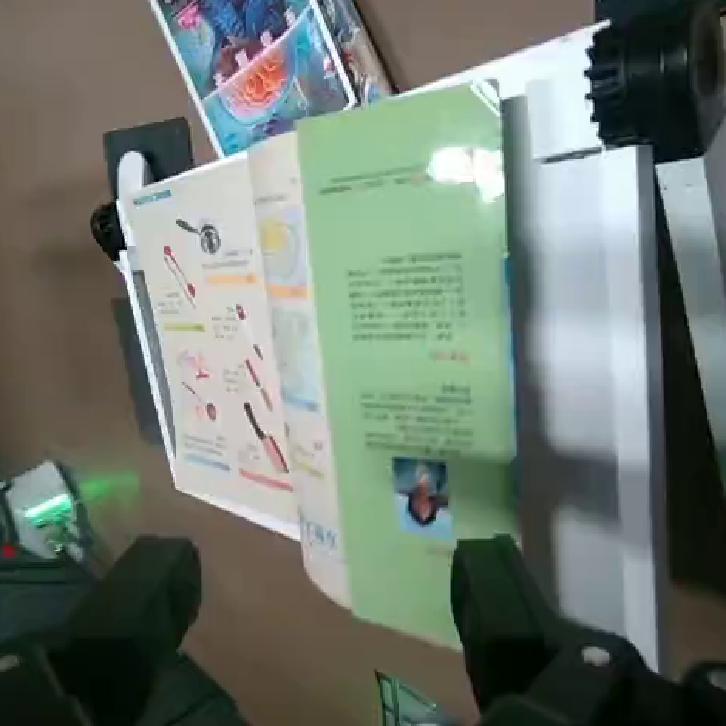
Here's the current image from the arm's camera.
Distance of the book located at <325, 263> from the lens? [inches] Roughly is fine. About 10 in.
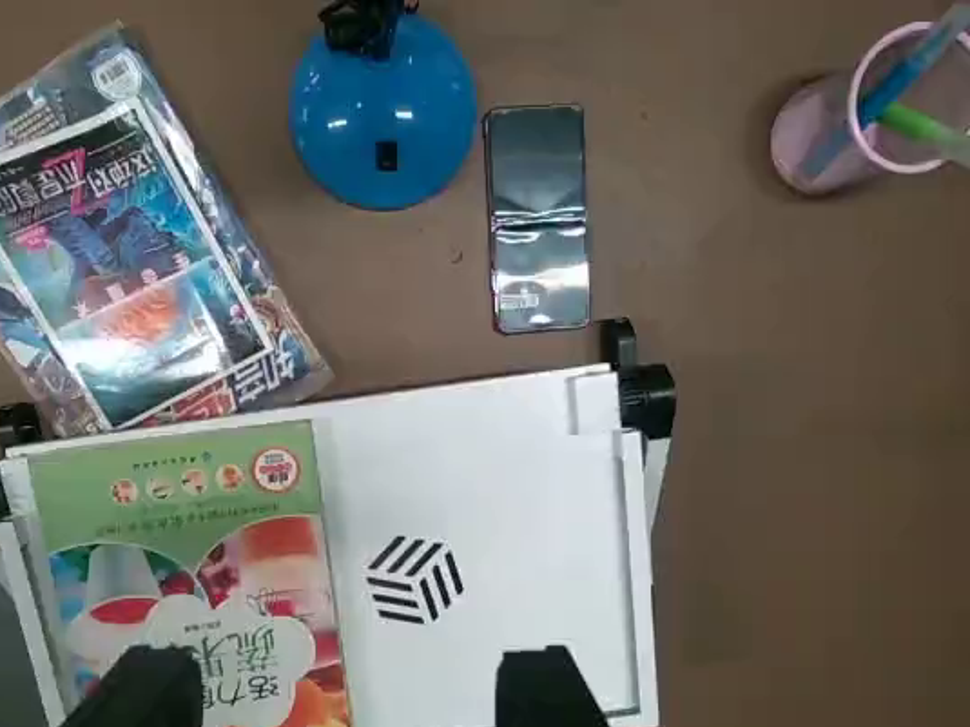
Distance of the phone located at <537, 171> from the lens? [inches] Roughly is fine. About 21 in.
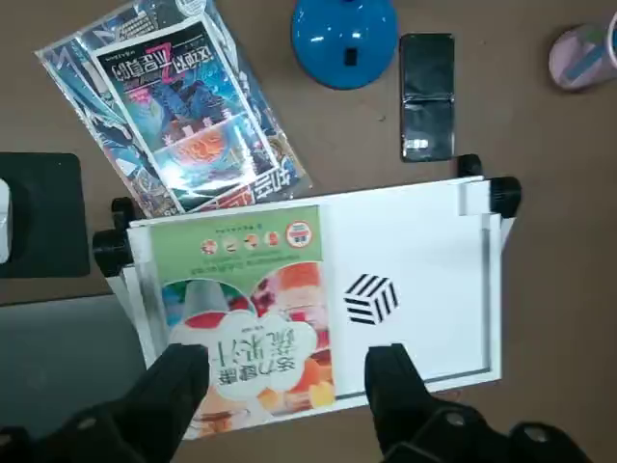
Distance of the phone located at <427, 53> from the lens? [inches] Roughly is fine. About 20 in.
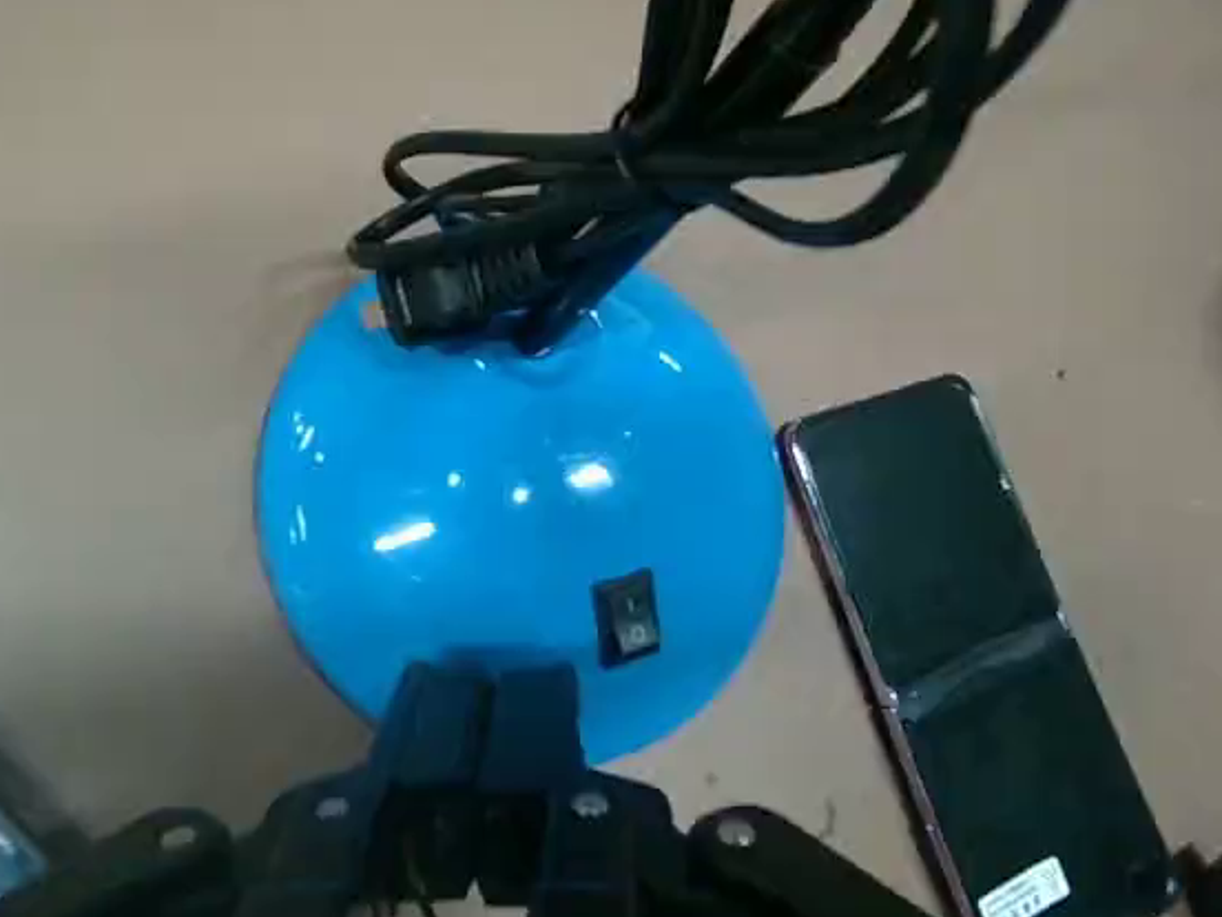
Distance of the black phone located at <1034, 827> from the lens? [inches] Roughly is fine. About 9 in.
